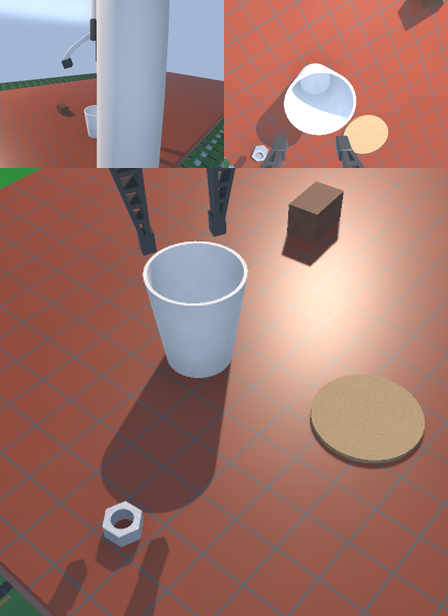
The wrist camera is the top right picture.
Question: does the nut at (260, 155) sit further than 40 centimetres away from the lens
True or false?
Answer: false

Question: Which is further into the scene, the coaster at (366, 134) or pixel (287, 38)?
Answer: the coaster at (366, 134)

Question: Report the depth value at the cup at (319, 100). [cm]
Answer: about 24.0 centimetres

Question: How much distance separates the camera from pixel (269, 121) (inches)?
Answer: about 10.2 inches

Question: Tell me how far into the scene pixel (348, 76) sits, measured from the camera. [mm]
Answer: about 262 millimetres

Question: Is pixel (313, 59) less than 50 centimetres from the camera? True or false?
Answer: true

